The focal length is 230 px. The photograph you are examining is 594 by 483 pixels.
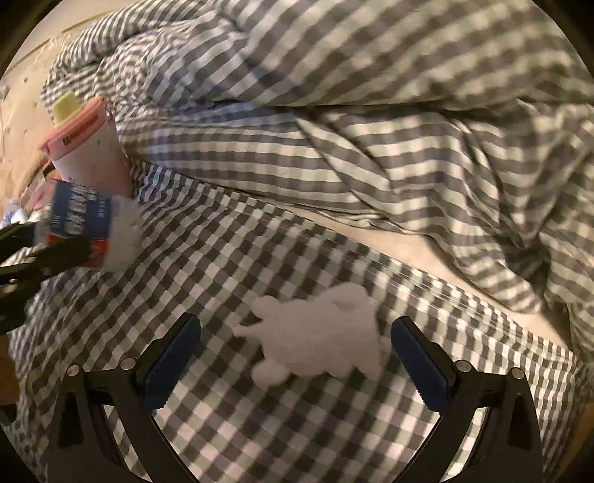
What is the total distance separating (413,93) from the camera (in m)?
0.103

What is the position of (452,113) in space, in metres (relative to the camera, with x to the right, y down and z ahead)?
(0.111, -0.097, 0.114)

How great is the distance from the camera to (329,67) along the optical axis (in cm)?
9.9

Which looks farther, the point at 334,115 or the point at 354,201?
the point at 354,201

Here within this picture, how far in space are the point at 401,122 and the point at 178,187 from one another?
21.9 centimetres

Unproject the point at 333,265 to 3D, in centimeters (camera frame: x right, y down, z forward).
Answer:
(2.6, 1.1, 16.1)

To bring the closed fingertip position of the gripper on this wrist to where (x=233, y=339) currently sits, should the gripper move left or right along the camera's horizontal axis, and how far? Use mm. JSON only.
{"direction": "left", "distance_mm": 41}

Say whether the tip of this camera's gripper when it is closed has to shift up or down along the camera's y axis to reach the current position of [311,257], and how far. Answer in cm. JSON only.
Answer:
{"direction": "up", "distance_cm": 3.0}

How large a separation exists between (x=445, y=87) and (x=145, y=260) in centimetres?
25.2

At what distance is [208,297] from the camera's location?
149 mm

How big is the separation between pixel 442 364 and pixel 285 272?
11.6cm

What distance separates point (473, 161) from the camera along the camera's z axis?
4.70 inches

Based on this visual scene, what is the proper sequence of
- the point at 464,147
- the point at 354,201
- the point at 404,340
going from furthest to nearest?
the point at 354,201
the point at 464,147
the point at 404,340

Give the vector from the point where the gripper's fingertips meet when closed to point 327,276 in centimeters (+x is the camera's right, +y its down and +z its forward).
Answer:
(2.0, -1.8, 2.8)

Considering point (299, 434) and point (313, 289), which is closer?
point (299, 434)

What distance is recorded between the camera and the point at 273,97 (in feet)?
0.445

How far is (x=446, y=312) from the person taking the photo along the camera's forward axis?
138mm

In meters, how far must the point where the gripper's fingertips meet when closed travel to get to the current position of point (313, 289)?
0.026

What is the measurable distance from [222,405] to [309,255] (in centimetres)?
11.7

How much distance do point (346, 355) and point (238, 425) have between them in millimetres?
77

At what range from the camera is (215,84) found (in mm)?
131

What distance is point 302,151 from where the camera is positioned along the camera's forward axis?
0.545 ft

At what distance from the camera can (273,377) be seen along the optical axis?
0.339 feet

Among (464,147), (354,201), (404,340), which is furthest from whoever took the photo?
(354,201)

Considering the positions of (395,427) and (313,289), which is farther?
(313,289)

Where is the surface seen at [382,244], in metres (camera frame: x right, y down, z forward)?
(0.069, -0.004, 0.178)

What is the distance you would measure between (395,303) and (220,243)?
0.138 metres
